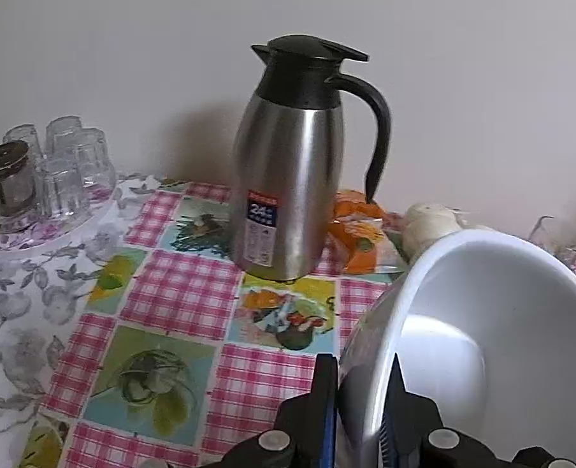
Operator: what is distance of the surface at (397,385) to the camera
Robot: 9.3 cm
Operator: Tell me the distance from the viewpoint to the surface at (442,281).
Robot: 13.6 cm
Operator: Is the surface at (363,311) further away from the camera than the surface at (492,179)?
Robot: No
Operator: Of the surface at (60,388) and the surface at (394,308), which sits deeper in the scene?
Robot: The surface at (60,388)
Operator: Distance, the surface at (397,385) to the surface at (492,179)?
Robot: 60.4 cm
